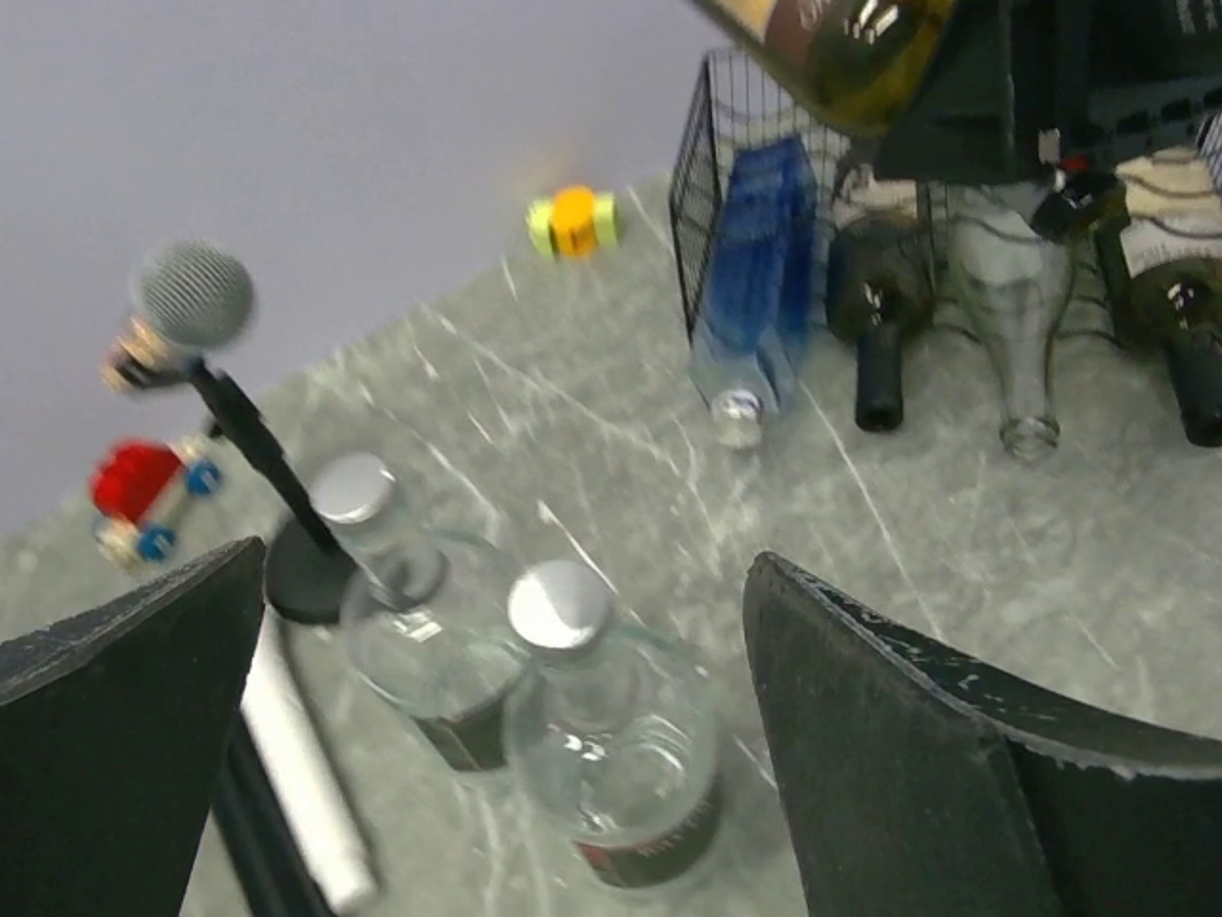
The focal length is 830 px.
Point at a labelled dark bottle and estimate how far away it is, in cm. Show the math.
Location: (879, 277)
Edges: (827, 298), (932, 298)
Span in the image = 932 - 827 = 105 px
Actual span ≈ 6.9 cm
Distance from the camera = focal length × actual span / span in the image = 830 × 6.9 / 105 = 54.5 cm
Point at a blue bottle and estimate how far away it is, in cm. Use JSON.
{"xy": [749, 339], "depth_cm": 57.0}
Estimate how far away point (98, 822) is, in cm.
9.3
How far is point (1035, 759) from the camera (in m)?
0.064
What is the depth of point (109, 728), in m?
0.095
